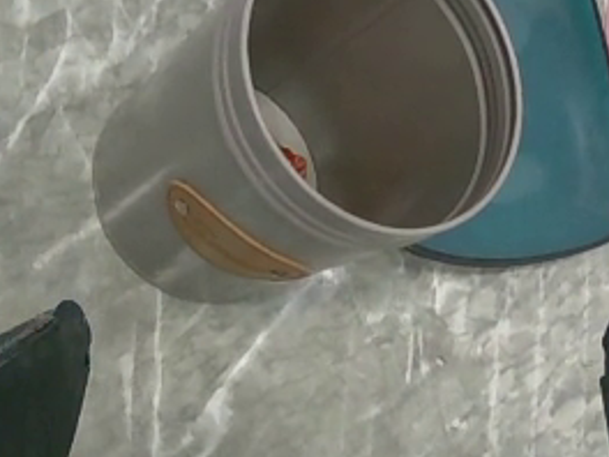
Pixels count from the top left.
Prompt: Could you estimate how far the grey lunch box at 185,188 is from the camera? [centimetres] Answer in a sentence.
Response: It's 31cm away.

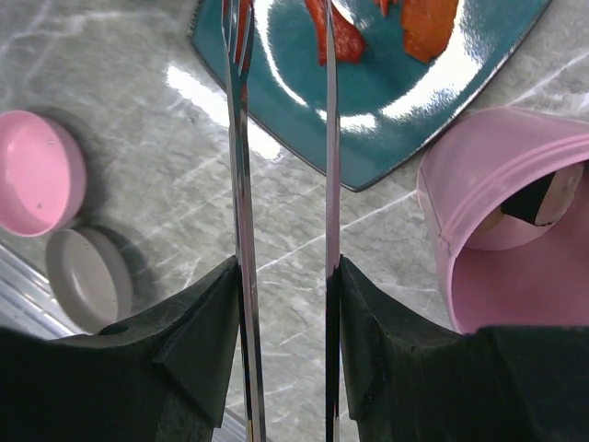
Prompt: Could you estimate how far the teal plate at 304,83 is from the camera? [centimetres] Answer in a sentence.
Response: It's 25cm away.

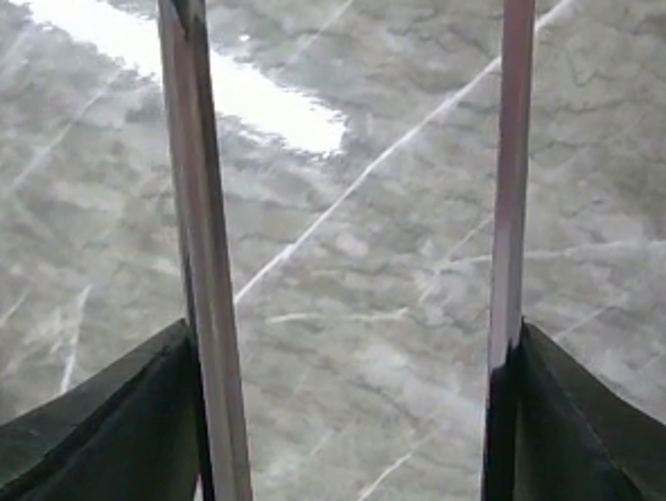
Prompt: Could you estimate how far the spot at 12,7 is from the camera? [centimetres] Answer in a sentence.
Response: It's 28cm away.

